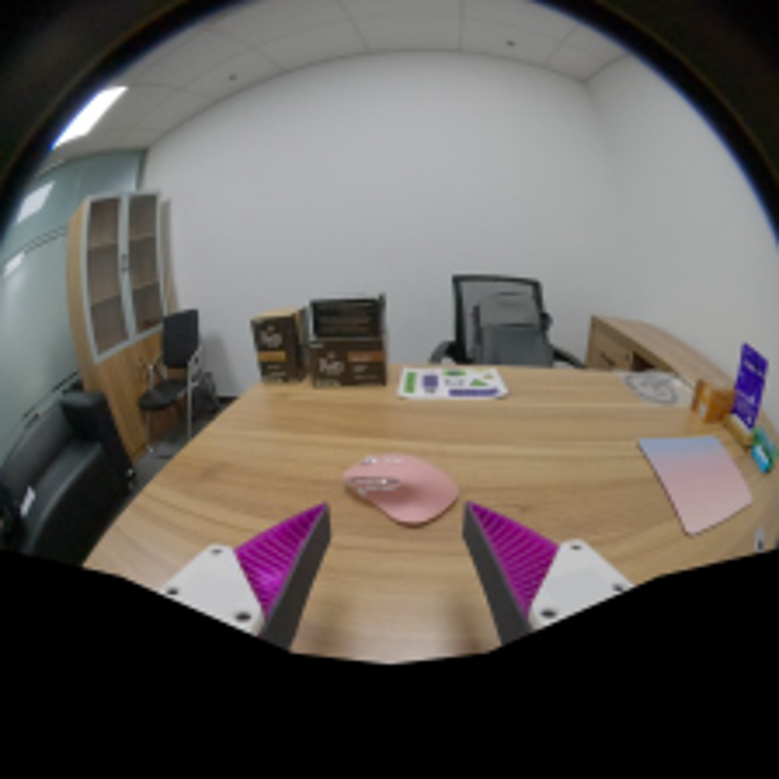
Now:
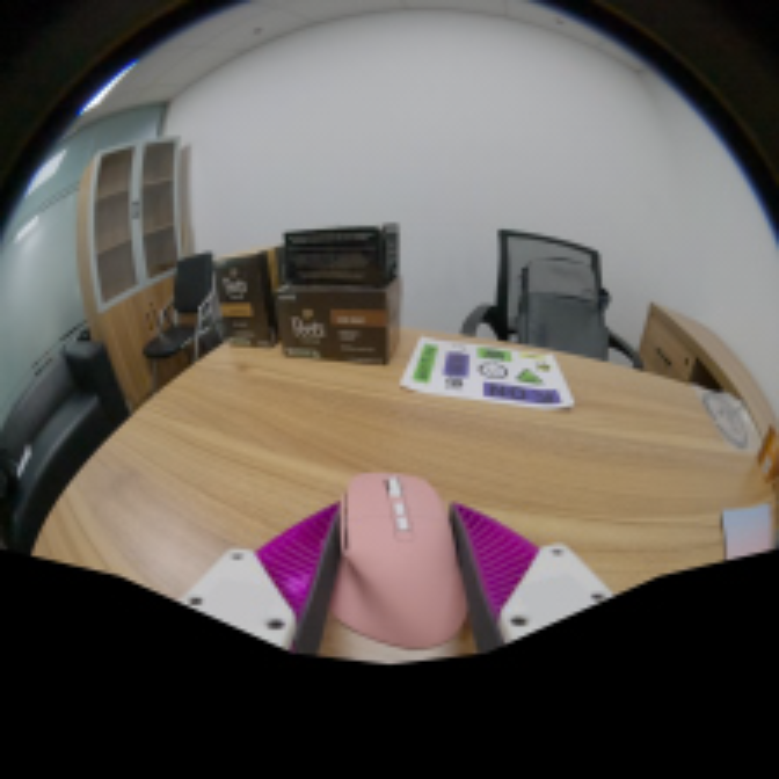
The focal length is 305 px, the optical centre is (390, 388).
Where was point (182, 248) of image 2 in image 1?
[167, 305]
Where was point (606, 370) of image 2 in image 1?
[539, 371]
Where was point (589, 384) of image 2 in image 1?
[522, 381]
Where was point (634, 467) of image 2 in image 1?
[553, 425]
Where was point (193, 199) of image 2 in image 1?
[175, 257]
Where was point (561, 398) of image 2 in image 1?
[499, 390]
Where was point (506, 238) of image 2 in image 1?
[458, 282]
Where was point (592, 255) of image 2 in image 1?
[534, 285]
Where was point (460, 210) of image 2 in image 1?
[421, 259]
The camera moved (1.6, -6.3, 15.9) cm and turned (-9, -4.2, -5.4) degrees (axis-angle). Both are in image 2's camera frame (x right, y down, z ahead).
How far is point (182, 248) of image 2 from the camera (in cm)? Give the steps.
Same point in image 1: (167, 305)
Lens distortion: too large to triangulate
Estimated depth ≈ 189.5 cm
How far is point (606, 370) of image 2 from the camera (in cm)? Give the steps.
Same point in image 1: (539, 371)
Lens distortion: too large to triangulate
Estimated depth ≈ 38.2 cm
